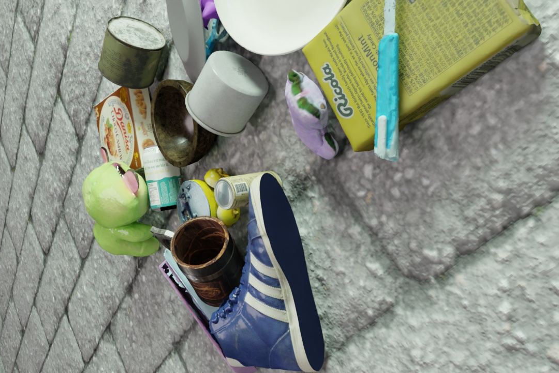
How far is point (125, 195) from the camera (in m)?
0.745
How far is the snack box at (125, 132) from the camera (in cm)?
83.8
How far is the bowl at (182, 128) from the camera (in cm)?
67.0
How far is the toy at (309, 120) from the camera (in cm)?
48.8
